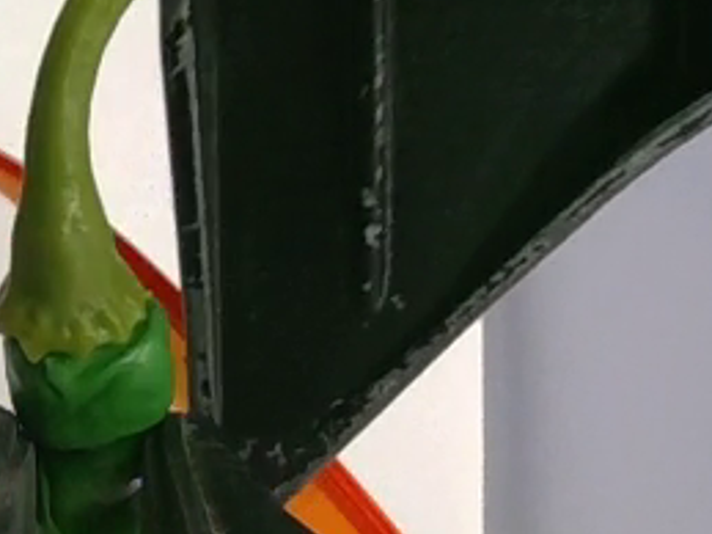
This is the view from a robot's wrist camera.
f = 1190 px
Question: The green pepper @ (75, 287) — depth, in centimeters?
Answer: 13.0 centimeters, roughly.

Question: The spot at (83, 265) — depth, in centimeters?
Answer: 13.0 centimeters, roughly.

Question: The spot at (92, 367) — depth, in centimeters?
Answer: 13.0 centimeters, roughly.

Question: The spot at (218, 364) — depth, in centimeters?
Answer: 15.6 centimeters, roughly.

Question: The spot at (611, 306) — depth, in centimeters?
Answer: 82.1 centimeters, roughly.

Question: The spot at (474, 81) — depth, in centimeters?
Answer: 14.6 centimeters, roughly.

